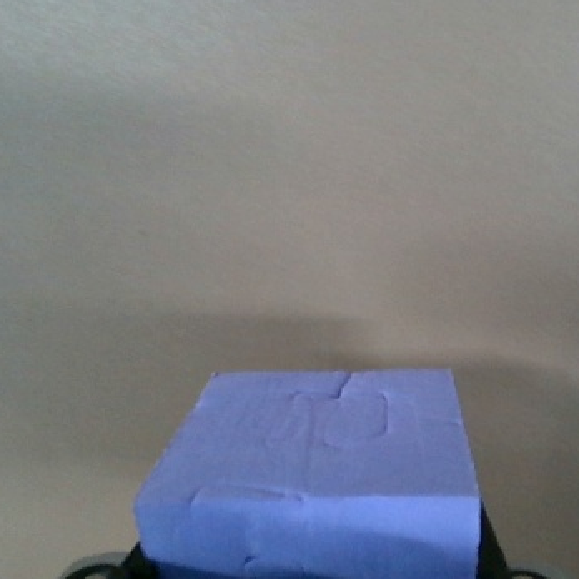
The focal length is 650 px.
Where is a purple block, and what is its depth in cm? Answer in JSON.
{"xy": [306, 513], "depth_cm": 11.2}
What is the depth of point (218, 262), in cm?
22.1
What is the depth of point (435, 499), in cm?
11.1
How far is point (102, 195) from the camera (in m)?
0.219
